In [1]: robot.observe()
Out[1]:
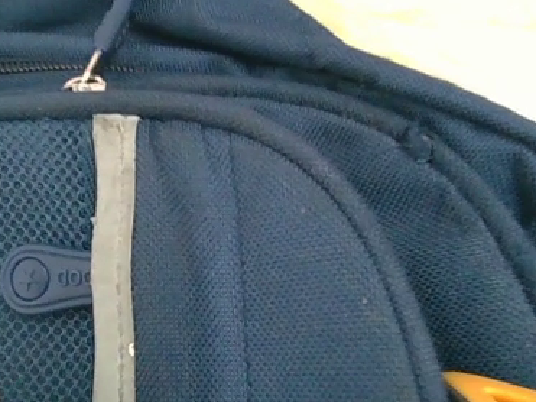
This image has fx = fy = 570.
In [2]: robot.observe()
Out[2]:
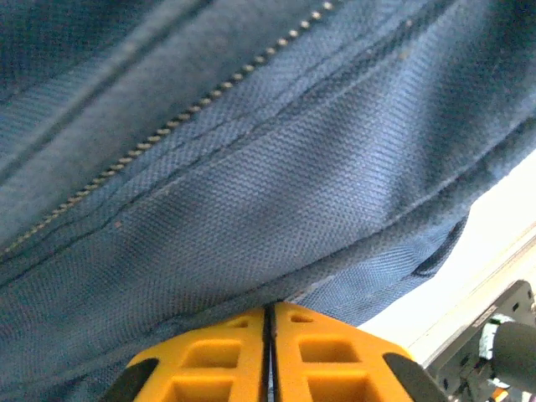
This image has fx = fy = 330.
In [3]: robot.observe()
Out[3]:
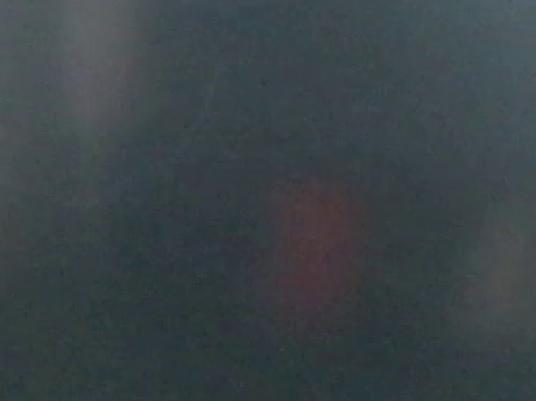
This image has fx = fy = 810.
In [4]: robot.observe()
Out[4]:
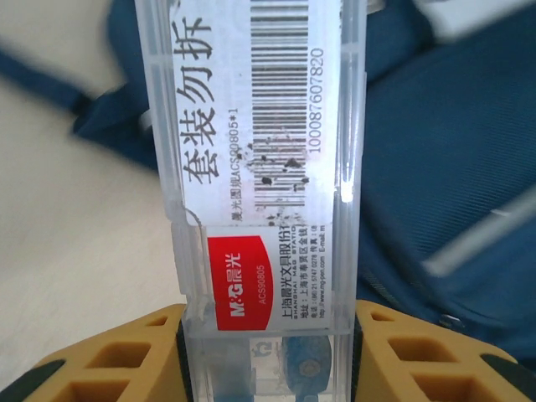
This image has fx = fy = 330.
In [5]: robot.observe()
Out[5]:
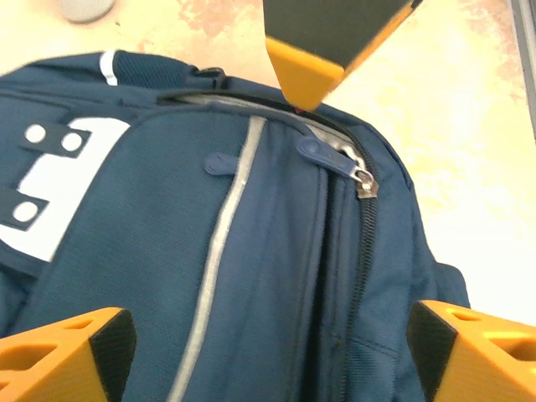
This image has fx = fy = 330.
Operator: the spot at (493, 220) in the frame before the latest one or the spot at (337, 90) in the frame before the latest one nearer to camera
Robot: spot at (337, 90) in the frame before the latest one
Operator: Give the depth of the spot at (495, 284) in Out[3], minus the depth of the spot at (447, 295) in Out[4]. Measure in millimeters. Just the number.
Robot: -111
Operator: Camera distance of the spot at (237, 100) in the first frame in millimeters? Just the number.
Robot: 117
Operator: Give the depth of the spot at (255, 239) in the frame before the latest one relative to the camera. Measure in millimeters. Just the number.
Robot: 67
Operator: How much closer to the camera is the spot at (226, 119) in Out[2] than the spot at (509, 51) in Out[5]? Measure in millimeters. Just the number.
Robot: 259
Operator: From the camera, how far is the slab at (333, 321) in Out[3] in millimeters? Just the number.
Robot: 64
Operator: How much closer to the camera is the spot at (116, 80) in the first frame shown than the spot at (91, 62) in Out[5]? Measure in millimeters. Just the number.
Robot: 171
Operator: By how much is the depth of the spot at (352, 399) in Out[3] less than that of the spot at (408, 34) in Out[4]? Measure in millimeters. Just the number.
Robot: 157
